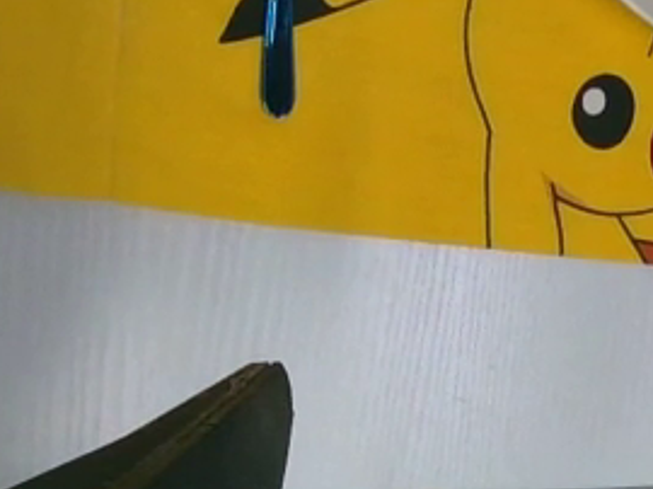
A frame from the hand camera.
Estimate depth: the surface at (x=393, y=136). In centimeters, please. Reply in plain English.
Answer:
The range from the camera to the surface at (x=393, y=136) is 34.6 centimeters.
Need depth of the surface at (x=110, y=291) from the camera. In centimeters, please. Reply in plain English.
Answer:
The surface at (x=110, y=291) lies at roughly 32.7 centimeters from the camera.
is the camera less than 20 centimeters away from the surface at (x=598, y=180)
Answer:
no
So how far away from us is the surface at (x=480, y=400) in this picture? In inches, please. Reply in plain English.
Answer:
The camera is separated from the surface at (x=480, y=400) by 14.6 inches.
